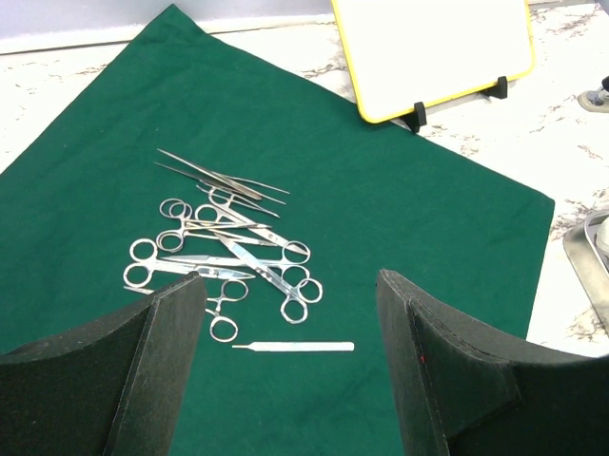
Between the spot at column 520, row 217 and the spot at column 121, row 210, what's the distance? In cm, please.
About 48.6 cm, straight-line.
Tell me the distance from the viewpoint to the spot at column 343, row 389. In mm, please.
Maybe 374 mm.
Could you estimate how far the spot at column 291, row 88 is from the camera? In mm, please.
About 500 mm.
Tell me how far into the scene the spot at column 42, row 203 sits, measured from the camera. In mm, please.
Roughly 398 mm from the viewpoint.
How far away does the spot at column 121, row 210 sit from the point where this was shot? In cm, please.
Its depth is about 40.9 cm.
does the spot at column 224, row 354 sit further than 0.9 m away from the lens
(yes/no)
no
